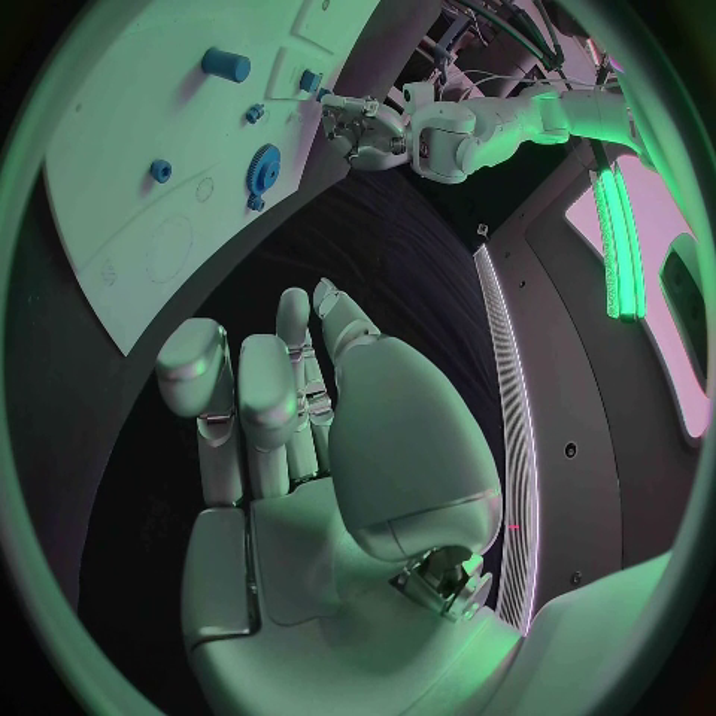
Tell me how much more distant the point at <510, 296> is than the point at <458, 370>. (in millimetres) Digits only. Answer: 558
Tell me how much more distant the point at <512, 208> is than the gear at <264, 160>. (in millimetres) Digits only. Answer: 1924
Tell me how much more distant the point at <518, 419> is than the point at <334, 170>. (in millimetres) Digits only. Answer: 572
Guess how far the point at <390, 273> is from the lens. (in millimetres) Digits only. Answer: 1116
